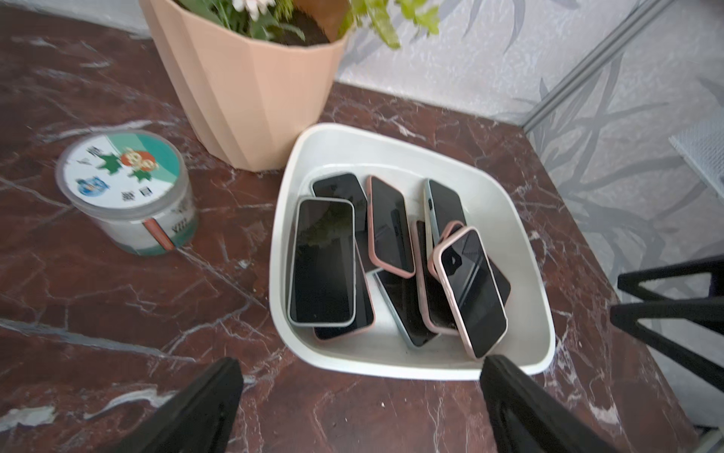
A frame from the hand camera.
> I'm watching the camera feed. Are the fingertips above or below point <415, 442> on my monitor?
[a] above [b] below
a
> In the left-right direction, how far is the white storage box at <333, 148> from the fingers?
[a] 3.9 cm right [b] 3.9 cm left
b
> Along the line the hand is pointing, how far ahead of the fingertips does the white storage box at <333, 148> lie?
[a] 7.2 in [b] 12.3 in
b
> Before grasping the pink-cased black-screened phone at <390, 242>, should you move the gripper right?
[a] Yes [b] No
a
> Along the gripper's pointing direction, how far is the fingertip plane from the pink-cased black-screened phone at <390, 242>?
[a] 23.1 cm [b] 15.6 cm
a
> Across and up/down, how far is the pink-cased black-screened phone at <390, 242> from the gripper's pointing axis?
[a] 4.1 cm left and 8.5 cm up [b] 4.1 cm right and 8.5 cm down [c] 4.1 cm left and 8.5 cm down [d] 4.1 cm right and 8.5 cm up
b
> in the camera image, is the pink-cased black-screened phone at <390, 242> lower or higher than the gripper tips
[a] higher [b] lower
a
